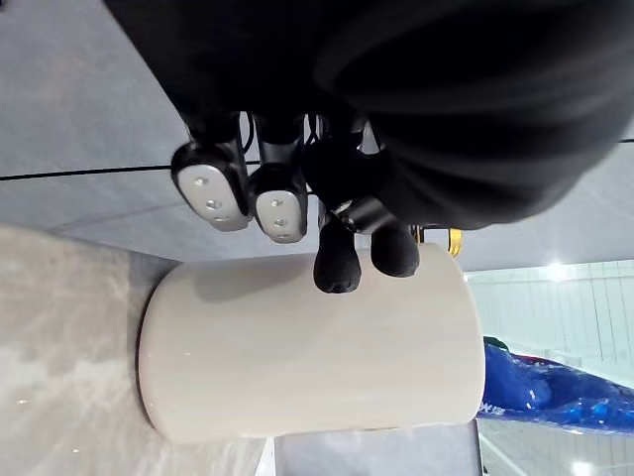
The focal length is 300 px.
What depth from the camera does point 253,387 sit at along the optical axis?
0.105 meters

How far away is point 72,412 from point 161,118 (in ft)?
1.674

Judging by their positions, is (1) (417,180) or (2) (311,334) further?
(2) (311,334)

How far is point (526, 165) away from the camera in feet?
0.195

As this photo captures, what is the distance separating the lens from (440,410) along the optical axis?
4.31 inches

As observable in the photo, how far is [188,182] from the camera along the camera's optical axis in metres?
0.091

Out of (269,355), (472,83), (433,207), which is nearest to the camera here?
(472,83)

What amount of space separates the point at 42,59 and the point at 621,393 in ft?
2.488

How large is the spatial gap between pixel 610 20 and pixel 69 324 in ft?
0.404

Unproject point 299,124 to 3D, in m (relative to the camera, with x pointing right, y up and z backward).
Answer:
(-0.008, 0.038, -0.089)

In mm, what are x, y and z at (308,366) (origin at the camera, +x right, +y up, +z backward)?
(-7, -41, -106)

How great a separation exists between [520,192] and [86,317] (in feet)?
0.372

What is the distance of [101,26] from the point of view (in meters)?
0.477

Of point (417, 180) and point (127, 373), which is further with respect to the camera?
point (127, 373)

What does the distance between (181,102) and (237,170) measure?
24 millimetres

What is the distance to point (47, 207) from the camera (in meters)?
0.439

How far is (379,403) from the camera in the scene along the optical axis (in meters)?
0.107

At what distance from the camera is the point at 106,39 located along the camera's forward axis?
475mm

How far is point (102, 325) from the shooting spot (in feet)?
0.287

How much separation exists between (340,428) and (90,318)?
0.297ft

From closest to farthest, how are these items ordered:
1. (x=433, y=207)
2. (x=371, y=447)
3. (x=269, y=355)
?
(x=433, y=207) < (x=269, y=355) < (x=371, y=447)

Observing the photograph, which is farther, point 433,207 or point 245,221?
point 245,221

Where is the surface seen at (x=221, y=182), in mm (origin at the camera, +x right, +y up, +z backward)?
(-33, 21, -93)
